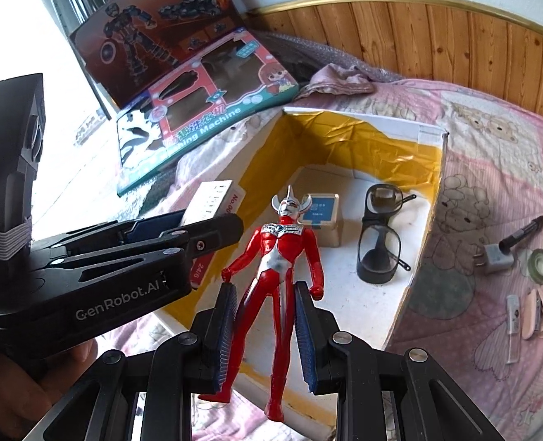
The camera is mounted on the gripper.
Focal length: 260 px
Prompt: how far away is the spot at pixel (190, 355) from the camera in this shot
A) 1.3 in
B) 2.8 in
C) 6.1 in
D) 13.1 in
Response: B) 2.8 in

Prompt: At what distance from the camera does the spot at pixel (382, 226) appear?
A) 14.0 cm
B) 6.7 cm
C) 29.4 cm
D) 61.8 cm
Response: C) 29.4 cm

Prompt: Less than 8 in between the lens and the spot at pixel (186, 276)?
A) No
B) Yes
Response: B) Yes

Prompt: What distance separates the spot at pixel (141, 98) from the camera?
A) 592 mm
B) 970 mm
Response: A) 592 mm

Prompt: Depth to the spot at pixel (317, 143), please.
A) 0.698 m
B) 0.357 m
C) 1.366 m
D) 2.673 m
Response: B) 0.357 m

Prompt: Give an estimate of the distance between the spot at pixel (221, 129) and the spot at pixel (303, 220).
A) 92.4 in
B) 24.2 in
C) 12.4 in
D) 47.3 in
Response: C) 12.4 in

